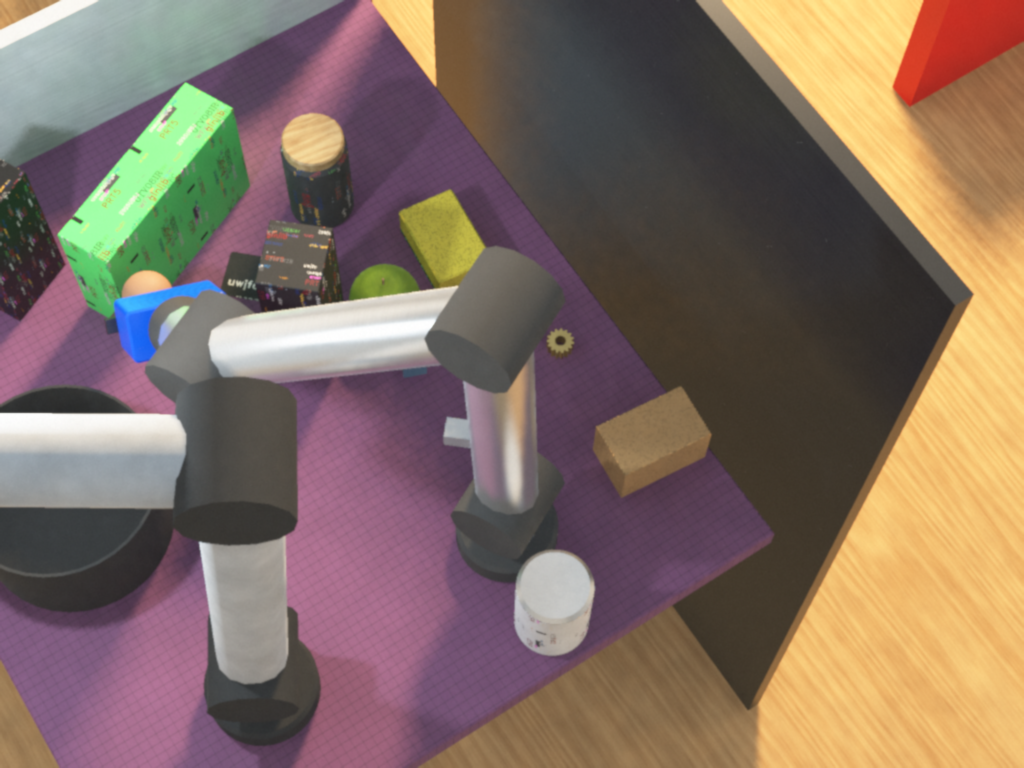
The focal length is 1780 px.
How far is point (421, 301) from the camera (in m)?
1.412
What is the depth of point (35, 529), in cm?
180.7
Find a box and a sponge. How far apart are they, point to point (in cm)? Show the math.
Box: pixel (158, 199), depth ≈ 180.2 cm
Sponge: pixel (441, 239), depth ≈ 191.8 cm
Difference across the image ≈ 28.4 cm
Depth difference = 191.8 - 180.2 = 11.6 cm
Distance = √(difference across the image² + depth difference²) = √(28.4² + 11.6²) = 30.7 cm
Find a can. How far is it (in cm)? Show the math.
Location: (553, 602)
Opposite edges: (515, 600), (591, 605)
Span in the image = √((591 - 515)² + (605 - 600)²) = 76 px
Actual span ≈ 7.2 cm
Depth = focal length × actual span / span in the image = 1780 × 7.2 / 76 = 168.6 cm
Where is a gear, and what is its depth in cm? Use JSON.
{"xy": [557, 348], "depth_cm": 189.0}
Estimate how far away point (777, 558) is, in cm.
217.9
